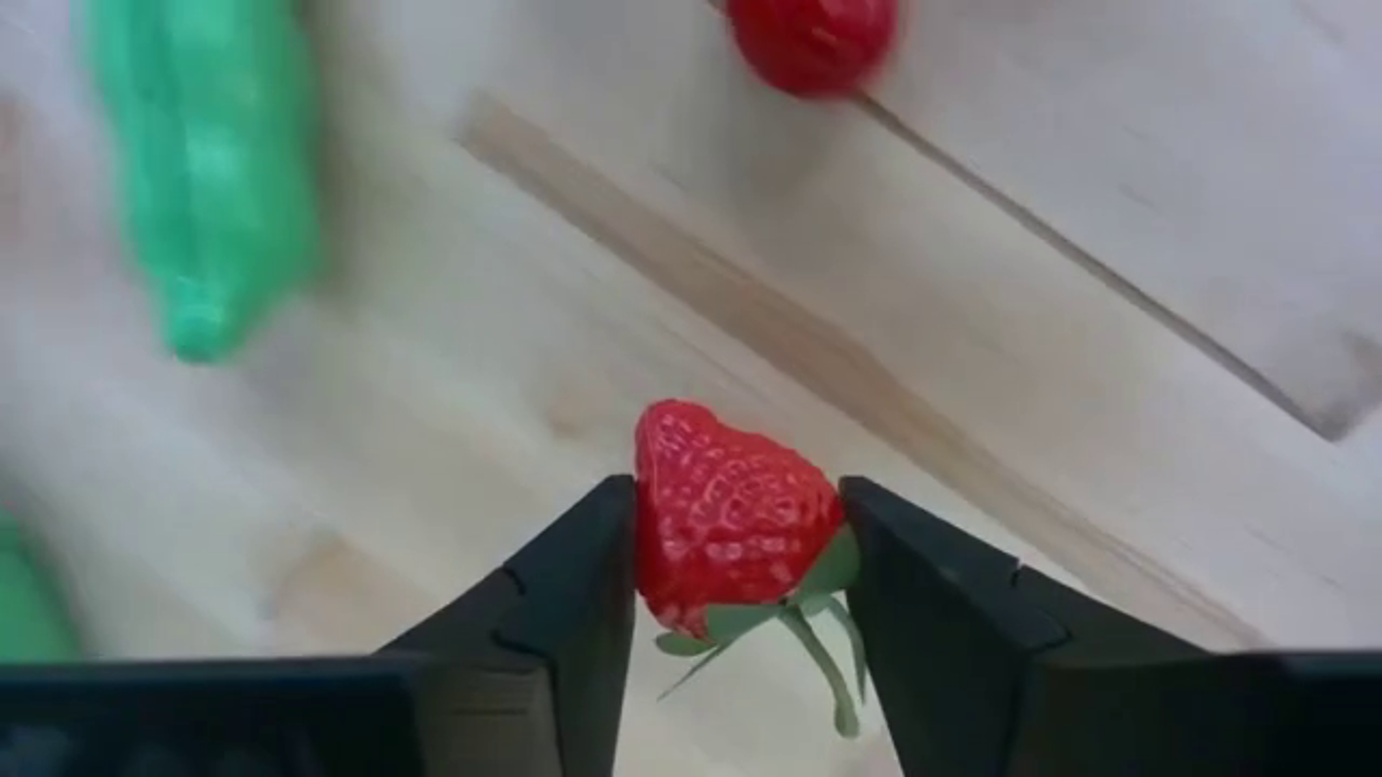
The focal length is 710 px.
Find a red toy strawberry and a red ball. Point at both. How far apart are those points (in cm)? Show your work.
Red toy strawberry: at (746, 540), depth ≈ 10.0 cm
Red ball: at (813, 42), depth ≈ 9.8 cm
Difference across the image ≈ 7.1 cm
Depth difference = 10.0 - 9.8 = 0.2 cm
Total distance = √(difference across the image² + depth difference²) = √(7.1² + 0.2²) = 7.1 cm
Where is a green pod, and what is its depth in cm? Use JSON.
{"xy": [199, 61], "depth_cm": 10.5}
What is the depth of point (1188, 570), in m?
0.128
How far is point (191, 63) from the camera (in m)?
0.104
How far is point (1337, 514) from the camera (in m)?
0.121
